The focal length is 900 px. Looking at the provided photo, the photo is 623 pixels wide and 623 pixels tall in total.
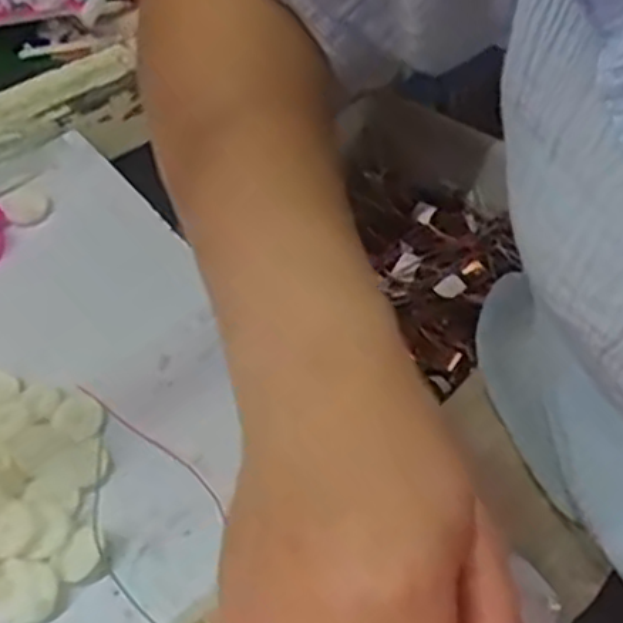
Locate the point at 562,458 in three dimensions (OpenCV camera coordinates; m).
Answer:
(0.109, 0.064, 0.379)

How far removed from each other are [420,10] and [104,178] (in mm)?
265

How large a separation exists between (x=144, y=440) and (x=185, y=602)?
80 millimetres

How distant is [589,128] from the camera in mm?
271

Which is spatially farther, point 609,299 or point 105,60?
point 105,60

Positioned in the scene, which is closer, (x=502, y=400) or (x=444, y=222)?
(x=502, y=400)

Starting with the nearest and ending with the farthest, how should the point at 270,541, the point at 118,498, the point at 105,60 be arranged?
the point at 270,541 < the point at 118,498 < the point at 105,60

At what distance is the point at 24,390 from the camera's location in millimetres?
433

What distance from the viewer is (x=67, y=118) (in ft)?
1.853

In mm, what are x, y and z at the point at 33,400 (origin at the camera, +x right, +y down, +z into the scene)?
(-124, 41, 420)

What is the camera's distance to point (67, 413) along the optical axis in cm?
41.4

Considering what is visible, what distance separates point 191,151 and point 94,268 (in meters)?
0.181

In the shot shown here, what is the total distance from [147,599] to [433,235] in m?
0.616

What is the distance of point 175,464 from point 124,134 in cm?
26.7

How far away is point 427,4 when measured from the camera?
0.309m

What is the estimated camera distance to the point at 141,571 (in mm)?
363

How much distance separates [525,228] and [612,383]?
63 millimetres

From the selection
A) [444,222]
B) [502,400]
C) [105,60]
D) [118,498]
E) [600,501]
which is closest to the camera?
[600,501]

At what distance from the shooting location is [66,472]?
393 mm

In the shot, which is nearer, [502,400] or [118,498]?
[118,498]

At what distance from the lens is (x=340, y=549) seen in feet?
0.771

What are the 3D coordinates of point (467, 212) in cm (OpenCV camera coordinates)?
(16.3, -10.3, 93.4)

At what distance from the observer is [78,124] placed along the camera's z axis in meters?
0.568
